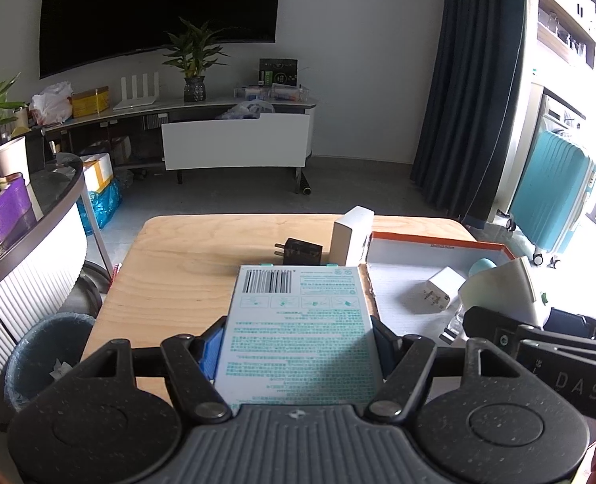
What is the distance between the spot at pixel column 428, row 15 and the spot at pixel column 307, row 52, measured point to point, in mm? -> It comes to 723 mm.
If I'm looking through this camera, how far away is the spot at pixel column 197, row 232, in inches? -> About 16.6 in from the camera.
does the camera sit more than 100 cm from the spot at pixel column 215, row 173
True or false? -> True.
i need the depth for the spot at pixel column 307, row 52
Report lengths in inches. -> Somewhere near 50.3 in.
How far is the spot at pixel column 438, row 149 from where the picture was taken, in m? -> About 1.327 m.
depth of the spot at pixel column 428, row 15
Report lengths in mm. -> 1136 mm.
